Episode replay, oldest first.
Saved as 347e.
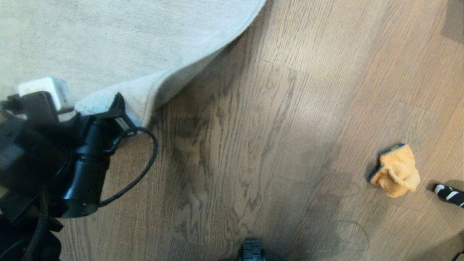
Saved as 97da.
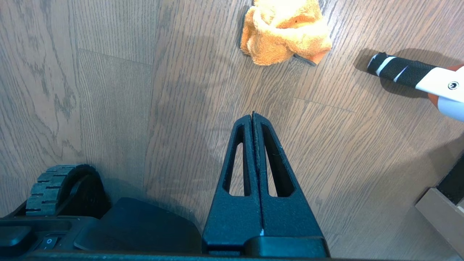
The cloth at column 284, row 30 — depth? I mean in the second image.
About 306 mm.

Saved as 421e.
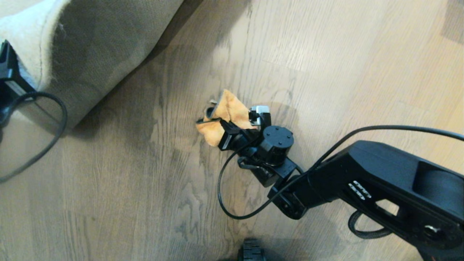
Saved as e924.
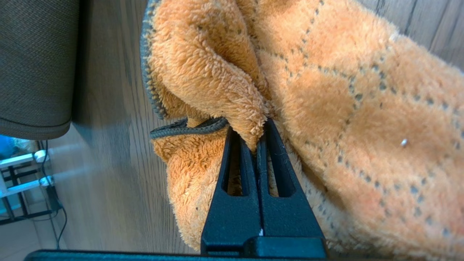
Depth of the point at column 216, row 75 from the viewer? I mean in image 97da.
About 412 mm.

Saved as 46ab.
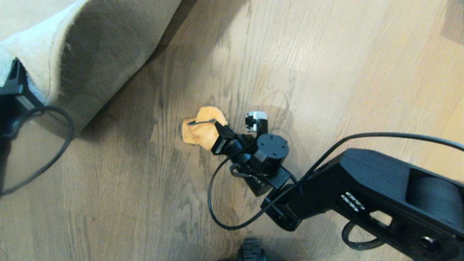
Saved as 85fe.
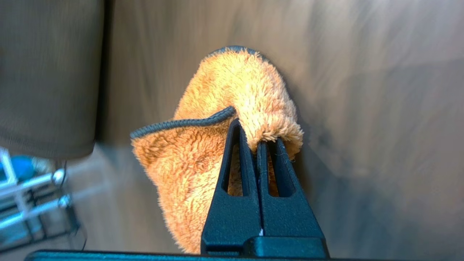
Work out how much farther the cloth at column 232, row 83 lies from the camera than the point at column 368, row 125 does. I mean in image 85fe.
About 22 mm.

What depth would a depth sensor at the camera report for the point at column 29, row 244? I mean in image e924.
About 1732 mm.

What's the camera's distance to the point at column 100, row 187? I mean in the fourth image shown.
About 348 mm.

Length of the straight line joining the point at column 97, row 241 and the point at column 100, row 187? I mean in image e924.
About 180 mm.

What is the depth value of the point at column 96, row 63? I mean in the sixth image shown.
About 331 mm.

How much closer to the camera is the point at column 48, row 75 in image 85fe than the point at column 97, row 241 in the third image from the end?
164 mm.

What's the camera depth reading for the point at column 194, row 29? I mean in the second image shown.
About 381 mm.

